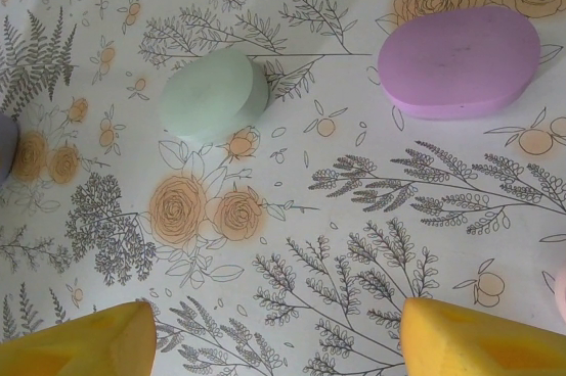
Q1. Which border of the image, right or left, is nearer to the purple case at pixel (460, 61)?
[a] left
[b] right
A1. [b]

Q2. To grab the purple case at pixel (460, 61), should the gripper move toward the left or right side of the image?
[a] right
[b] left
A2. [a]

